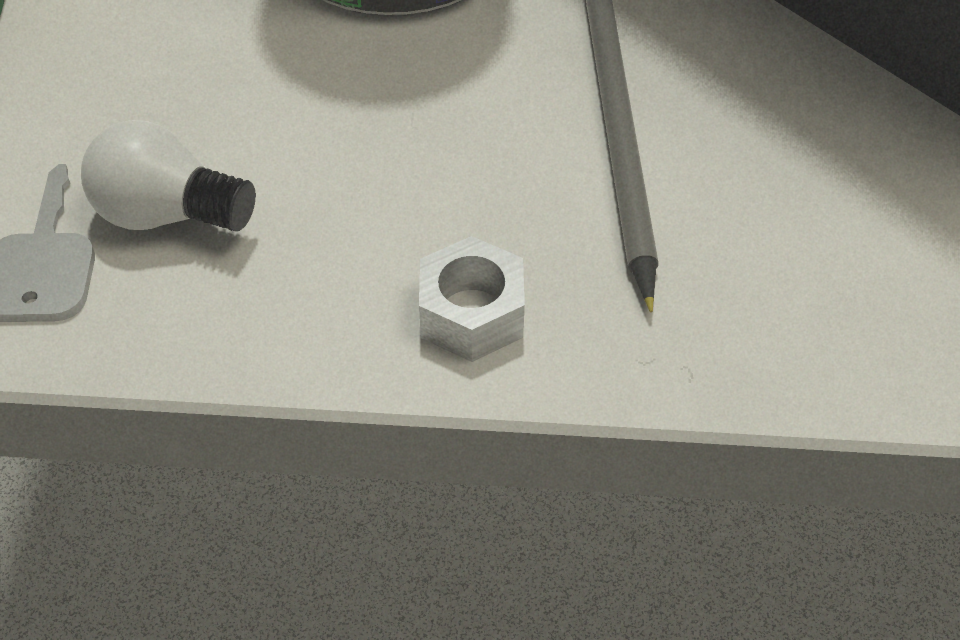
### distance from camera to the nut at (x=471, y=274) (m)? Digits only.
0.332

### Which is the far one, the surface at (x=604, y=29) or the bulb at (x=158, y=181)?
surface at (x=604, y=29)

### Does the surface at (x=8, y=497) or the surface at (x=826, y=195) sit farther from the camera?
surface at (x=8, y=497)

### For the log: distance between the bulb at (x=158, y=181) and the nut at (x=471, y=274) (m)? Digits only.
0.082

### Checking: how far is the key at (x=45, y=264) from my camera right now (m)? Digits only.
0.338

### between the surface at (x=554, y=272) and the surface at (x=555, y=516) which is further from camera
surface at (x=555, y=516)

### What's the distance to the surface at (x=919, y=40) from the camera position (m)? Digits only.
0.371

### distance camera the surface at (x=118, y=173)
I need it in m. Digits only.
0.328

